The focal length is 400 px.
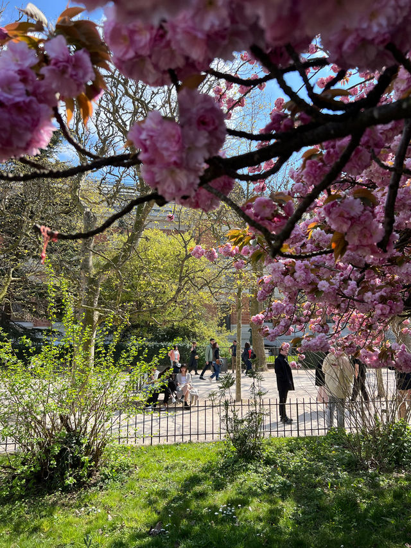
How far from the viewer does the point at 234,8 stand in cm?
75

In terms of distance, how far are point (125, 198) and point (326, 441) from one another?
626 cm

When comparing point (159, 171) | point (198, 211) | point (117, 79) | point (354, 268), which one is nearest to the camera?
point (159, 171)

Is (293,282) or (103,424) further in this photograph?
(103,424)

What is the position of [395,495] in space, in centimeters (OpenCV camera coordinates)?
(217, 254, 462)

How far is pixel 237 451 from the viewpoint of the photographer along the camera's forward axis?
593 centimetres

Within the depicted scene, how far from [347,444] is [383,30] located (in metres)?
6.13

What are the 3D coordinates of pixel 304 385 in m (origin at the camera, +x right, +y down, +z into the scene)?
(3.50, 3.94, 14.24)

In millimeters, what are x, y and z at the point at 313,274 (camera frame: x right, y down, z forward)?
(841, 0, 3139)

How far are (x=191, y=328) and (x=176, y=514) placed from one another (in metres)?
14.3

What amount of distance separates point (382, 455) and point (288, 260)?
363 cm

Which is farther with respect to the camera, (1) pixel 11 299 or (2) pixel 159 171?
(1) pixel 11 299

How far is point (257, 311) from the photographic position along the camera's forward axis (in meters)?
17.8

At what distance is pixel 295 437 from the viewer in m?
6.96

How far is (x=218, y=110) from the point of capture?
1031mm

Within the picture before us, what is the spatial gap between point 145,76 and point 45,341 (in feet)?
16.3

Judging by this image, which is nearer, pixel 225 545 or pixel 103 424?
pixel 225 545

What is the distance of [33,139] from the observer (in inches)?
43.4

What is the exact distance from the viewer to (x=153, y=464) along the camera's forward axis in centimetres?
587

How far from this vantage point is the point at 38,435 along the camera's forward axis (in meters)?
4.87

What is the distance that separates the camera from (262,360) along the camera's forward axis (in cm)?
1748

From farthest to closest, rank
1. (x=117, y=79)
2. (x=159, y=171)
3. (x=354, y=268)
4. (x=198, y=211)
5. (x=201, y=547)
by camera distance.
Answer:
(x=198, y=211), (x=117, y=79), (x=201, y=547), (x=354, y=268), (x=159, y=171)

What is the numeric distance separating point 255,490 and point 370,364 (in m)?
2.07
